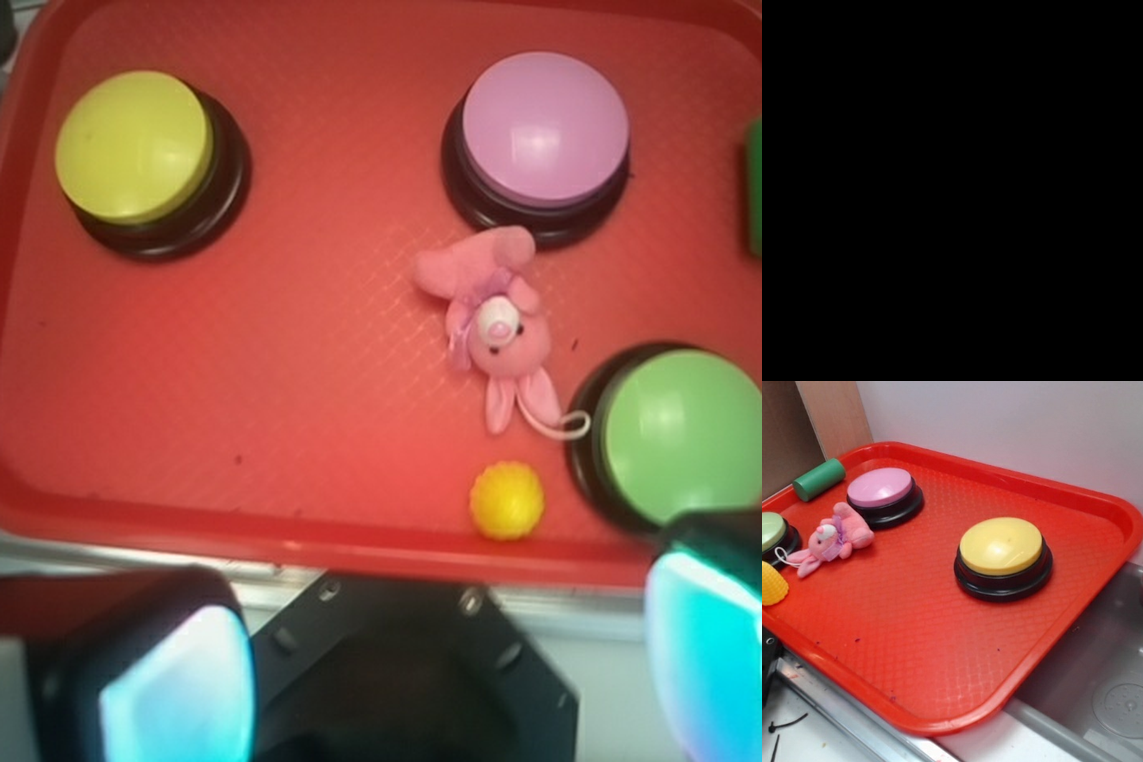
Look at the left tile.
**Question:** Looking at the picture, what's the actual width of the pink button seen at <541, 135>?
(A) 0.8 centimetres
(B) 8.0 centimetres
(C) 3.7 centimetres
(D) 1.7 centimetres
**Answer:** B

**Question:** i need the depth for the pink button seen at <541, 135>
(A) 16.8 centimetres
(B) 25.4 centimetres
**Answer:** B

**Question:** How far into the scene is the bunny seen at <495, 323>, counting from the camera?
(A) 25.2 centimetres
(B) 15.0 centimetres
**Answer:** A

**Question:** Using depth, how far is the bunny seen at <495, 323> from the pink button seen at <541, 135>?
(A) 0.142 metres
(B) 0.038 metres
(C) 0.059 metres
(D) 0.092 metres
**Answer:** D

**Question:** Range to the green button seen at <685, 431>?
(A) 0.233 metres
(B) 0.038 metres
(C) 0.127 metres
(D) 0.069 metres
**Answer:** A

